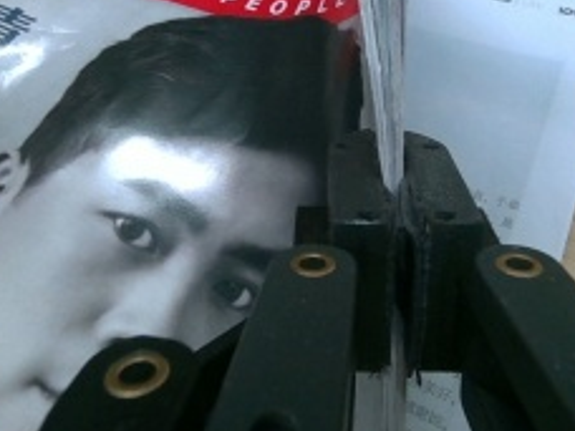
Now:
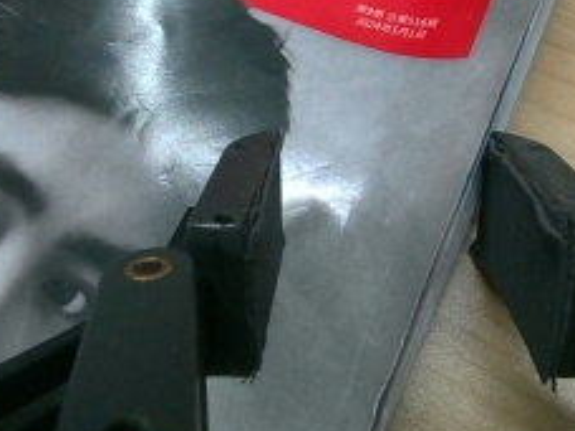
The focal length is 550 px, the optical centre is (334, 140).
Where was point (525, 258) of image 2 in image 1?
on the gripper
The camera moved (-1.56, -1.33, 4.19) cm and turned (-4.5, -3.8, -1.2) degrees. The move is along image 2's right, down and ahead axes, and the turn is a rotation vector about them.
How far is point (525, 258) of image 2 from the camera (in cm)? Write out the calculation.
Same point in image 1: it moves with the camera, so can't triangulate
Depth ≈ 7.6 cm
